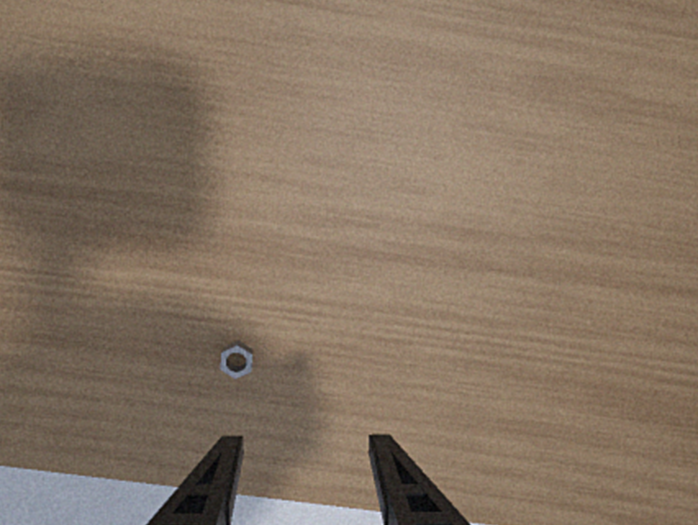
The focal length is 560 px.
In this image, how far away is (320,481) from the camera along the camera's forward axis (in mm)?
249

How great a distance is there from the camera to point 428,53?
0.706 feet

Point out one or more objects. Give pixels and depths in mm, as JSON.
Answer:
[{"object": "nut", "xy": [233, 368], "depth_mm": 229}]

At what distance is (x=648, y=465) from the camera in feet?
0.870

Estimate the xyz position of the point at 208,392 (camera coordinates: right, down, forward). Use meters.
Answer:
(-0.061, 0.056, 0.234)

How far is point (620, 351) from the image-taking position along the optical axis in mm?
251

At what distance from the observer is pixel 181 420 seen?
23.5 cm

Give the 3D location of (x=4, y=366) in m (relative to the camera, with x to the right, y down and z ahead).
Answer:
(-0.146, 0.044, 0.221)

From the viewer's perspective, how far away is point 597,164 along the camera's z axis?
232 millimetres

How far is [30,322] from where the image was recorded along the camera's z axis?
0.219 meters

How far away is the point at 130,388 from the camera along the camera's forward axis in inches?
9.04

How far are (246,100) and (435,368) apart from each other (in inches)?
5.32

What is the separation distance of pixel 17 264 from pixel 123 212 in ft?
0.162
